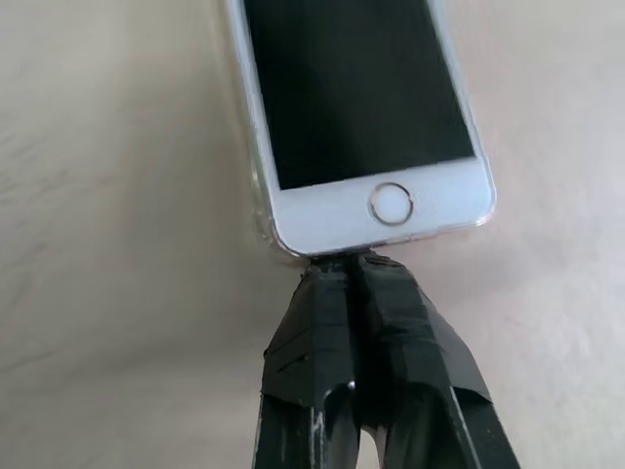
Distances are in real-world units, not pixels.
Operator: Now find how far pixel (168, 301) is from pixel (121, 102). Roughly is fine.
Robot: Straight line: 5 centimeters.
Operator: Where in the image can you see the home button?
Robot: (391, 205)
